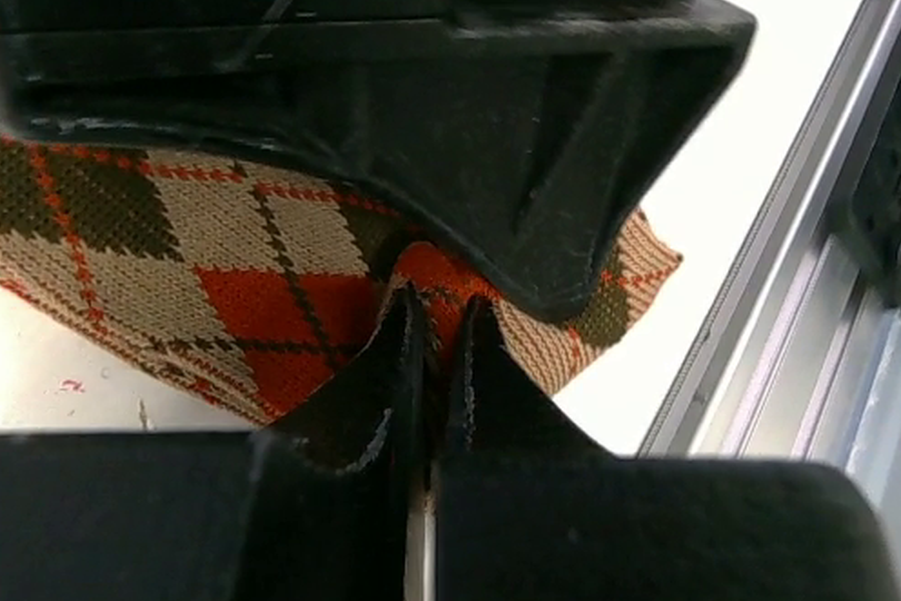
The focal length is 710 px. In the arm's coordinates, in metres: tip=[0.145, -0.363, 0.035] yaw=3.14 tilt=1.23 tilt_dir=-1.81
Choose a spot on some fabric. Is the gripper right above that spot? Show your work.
Fabric: at (237, 278)
Where the gripper would land: (450, 308)
Gap right in the image ≈ -0.042 m
Gap up in the image ≈ 0.004 m
Image right, in the arm's axes = (cos(yaw), sin(yaw)) = (cos(3.14), sin(3.14)) = (-1.000, 0.002)
Image up, in the arm's axes = (-sin(yaw), cos(yaw)) = (-0.002, -1.000)
Move = gap right × image right + gap up × image up = -0.042 × (-1.000, 0.002) + 0.004 × (-0.002, -1.000) = (0.042, -0.004) m
New position = tip + move = (0.145, -0.363) + (0.042, -0.004) = (0.187, -0.367) m
Distance to move = √(0.042² + (-0.004)²) = 0.042 m
Lined up (within 0.02 m)? 0.042 ≥ 0.02, so no
